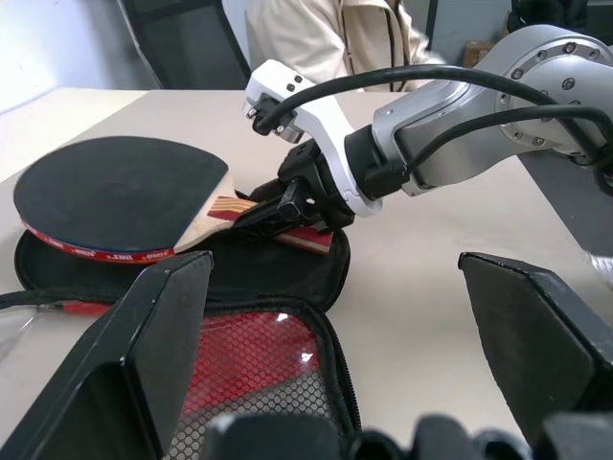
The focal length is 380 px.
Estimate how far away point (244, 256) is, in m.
0.309
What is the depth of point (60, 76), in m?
0.771
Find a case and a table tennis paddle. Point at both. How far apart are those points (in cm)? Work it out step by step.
Case: pixel (269, 279), depth ≈ 28.9 cm
Table tennis paddle: pixel (124, 196), depth ≈ 30.3 cm
Difference across the image ≈ 13.5 cm
Depth difference = 30.3 - 28.9 = 1.4 cm
Total distance = √(difference across the image² + depth difference²) = √(13.5² + 1.4²) = 13.6 cm
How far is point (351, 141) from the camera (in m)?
0.238
